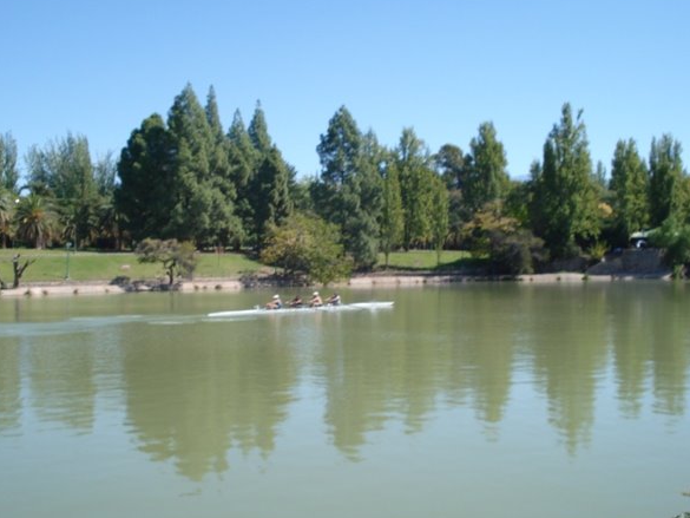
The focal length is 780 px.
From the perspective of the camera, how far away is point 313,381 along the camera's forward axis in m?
18.2

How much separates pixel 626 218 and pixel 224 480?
64612 mm

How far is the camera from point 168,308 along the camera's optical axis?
38.6 meters

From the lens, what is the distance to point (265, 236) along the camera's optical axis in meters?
63.3

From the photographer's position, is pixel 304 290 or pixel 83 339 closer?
pixel 83 339

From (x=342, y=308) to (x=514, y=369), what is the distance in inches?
679

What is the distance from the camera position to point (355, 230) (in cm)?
6304

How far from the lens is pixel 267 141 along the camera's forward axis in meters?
79.6

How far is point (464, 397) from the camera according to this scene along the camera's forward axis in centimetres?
1609

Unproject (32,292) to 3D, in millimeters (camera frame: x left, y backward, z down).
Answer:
(19826, -49330, 2094)

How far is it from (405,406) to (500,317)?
18.1 m

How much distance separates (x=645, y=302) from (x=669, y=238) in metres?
25.8

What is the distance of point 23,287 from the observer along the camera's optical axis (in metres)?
49.9

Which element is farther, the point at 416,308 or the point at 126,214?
the point at 126,214

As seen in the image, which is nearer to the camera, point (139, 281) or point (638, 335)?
point (638, 335)

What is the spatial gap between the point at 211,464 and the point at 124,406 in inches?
188

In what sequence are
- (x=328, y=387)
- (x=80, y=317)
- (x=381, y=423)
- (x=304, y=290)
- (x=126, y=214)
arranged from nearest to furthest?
(x=381, y=423) < (x=328, y=387) < (x=80, y=317) < (x=304, y=290) < (x=126, y=214)

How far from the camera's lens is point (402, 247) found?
76.5 metres

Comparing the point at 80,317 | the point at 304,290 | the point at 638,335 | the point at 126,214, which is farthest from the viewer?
the point at 126,214

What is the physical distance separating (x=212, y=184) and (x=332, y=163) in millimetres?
10180

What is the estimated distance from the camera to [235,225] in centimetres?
6534

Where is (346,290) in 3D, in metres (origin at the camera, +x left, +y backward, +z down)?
(-0.08, -54.99, 2.24)

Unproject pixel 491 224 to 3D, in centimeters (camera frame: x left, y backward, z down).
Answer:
(-1257, -6746, -294)
